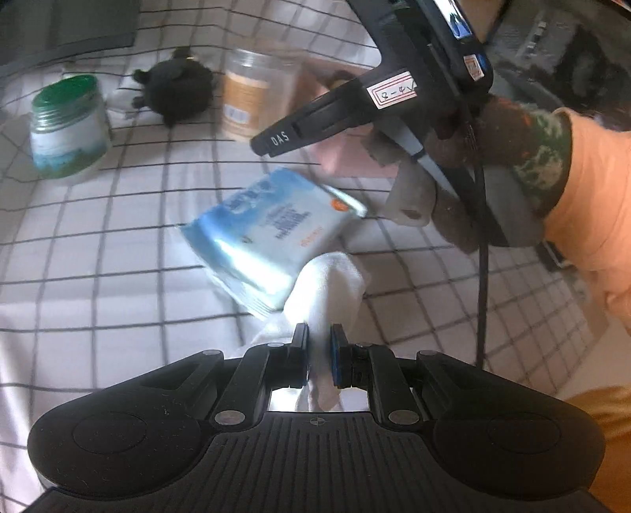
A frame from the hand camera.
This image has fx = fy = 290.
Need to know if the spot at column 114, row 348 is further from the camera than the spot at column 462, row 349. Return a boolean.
false
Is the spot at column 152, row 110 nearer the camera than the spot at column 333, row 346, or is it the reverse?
the spot at column 333, row 346
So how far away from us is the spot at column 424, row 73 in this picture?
10.2 cm
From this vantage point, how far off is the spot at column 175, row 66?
23.1 cm
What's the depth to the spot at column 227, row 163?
25.7 cm
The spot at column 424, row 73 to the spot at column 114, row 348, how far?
21.5 cm
